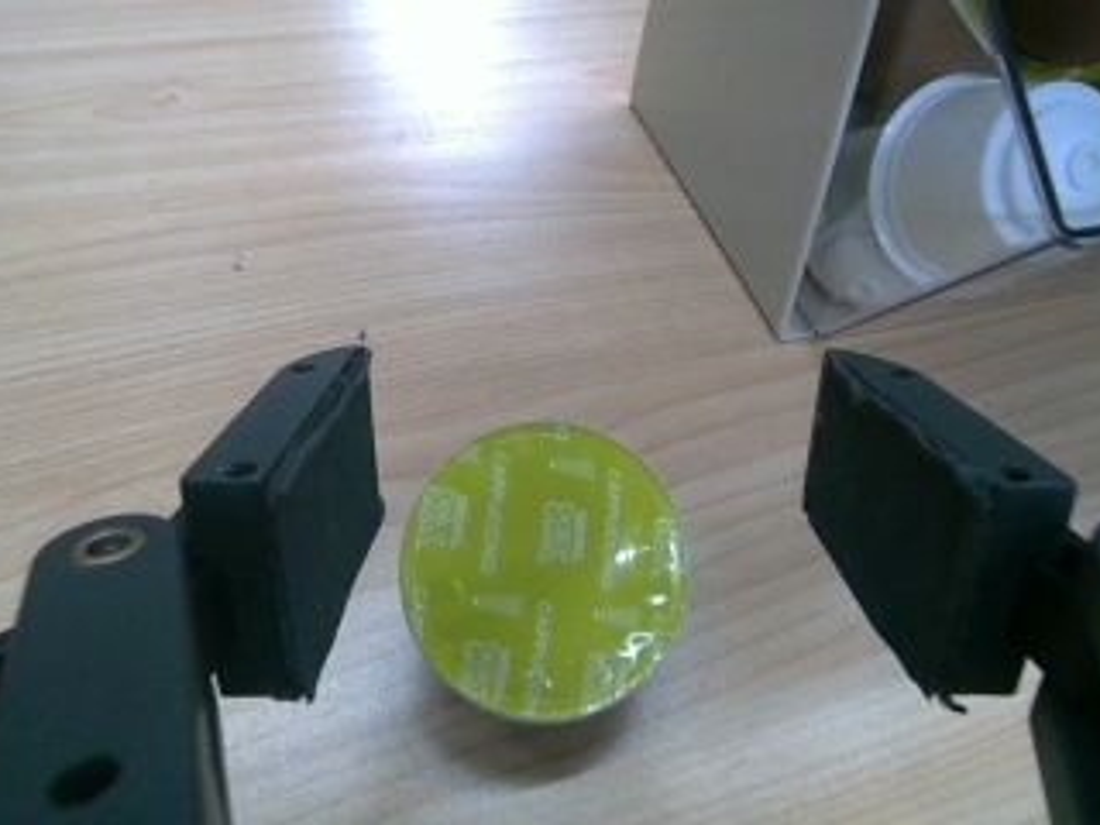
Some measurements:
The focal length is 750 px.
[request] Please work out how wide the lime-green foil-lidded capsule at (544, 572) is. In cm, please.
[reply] 5.3 cm.
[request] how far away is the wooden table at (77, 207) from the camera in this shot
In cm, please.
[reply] 22.6 cm.
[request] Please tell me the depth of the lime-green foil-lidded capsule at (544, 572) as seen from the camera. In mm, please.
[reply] 134 mm.
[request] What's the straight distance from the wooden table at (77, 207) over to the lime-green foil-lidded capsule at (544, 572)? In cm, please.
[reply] 19.3 cm.
